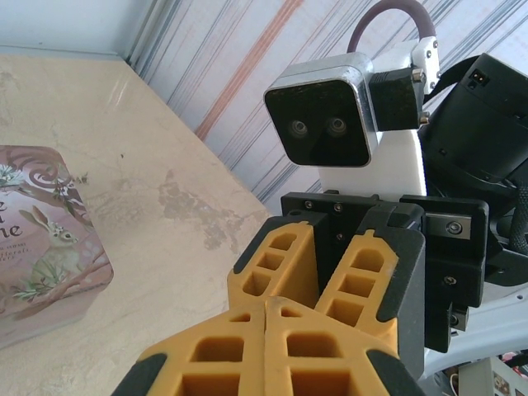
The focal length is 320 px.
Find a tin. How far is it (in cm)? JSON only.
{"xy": [41, 239], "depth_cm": 28.9}
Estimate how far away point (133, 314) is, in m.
0.383
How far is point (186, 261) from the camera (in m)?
0.485
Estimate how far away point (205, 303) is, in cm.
45.8
